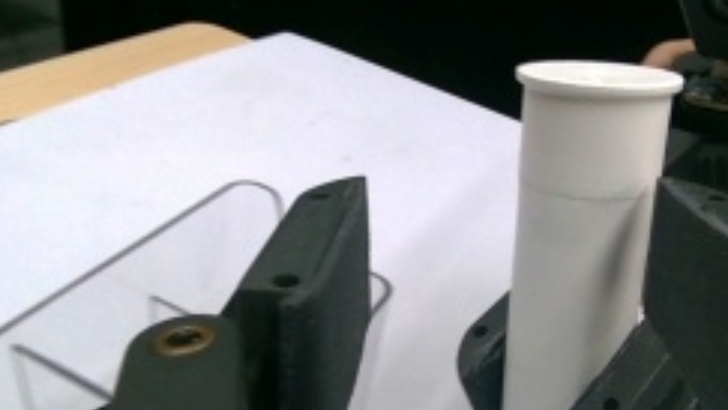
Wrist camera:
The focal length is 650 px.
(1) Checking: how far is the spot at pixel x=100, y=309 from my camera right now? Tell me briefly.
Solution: 183 mm.
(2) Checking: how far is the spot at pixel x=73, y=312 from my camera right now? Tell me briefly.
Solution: 175 mm.
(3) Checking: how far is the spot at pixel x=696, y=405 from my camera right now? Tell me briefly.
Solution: 110 mm.
